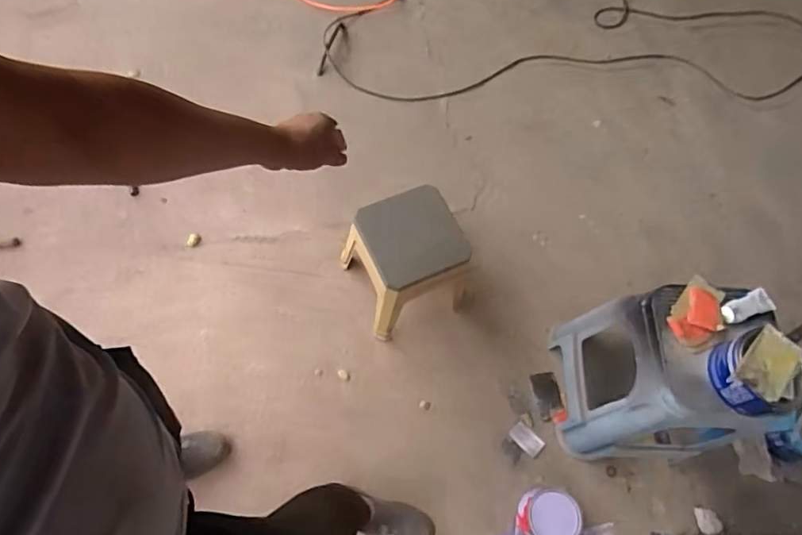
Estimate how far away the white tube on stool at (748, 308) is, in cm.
113.1
